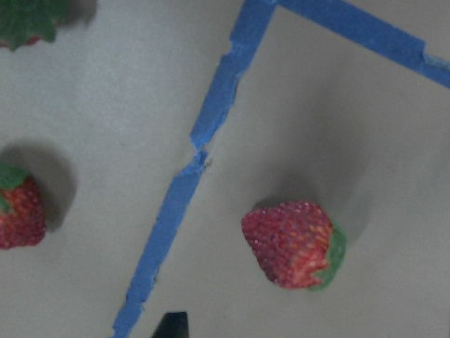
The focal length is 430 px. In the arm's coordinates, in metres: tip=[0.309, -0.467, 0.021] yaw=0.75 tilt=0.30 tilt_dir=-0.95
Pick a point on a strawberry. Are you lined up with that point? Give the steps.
Strawberry: at (298, 246)
Spot straight below the gripper: (315, 277)
Error right in the picture ~ -0.007 m
Error up in the picture ~ 0.034 m
Picture right, in the arm's axes = (cos(yaw), sin(yaw)) = (cos(0.75), sin(0.75)) = (0.732, 0.682)
Picture up, in the arm's axes = (-sin(yaw), cos(yaw)) = (-0.682, 0.732)
Move = error right * picture right + error up * picture up = -0.007 * (0.732, 0.682) + 0.034 * (-0.682, 0.732) = (-0.028, 0.020) m
Target = tip + move = (0.309, -0.467) + (-0.028, 0.020) = (0.281, -0.447) m
Distance to move = sqrt((-0.028)**2 + 0.020**2) = 0.034 m
Lined up (within 0.02 m)? 0.034 >= 0.02, so no
